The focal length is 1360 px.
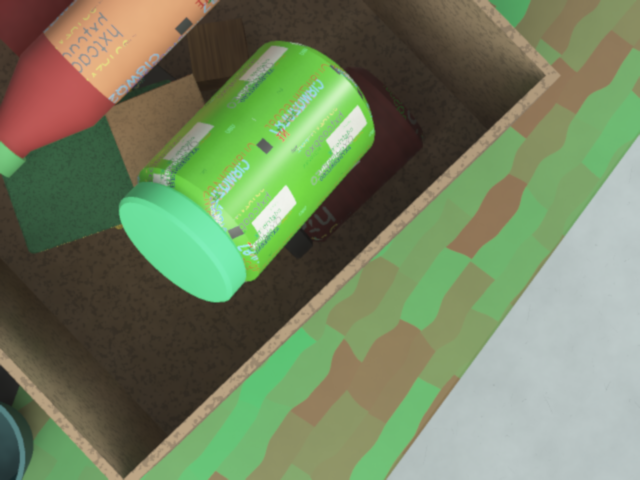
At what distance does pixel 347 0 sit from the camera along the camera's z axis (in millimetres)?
899

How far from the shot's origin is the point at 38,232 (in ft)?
2.56

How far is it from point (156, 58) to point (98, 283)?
20.2cm

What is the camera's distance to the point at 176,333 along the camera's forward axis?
88.6 centimetres

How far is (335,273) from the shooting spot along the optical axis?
888mm

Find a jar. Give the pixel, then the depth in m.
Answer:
(248, 170), 0.660 m

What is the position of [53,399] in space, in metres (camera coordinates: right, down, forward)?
(-0.133, 0.080, 0.678)

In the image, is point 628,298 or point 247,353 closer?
point 247,353

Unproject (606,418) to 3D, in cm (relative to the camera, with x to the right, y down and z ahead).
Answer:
(36.5, 22.8, 172.9)

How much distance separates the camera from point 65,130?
0.74m

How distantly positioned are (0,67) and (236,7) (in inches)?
6.34

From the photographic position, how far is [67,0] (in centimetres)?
82.9

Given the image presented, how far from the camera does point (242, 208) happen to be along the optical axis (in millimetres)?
656

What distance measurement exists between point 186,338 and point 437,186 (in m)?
0.27

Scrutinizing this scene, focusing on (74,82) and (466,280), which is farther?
(466,280)

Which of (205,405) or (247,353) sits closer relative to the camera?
(205,405)

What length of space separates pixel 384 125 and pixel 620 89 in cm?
17.8

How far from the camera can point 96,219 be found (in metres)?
0.79
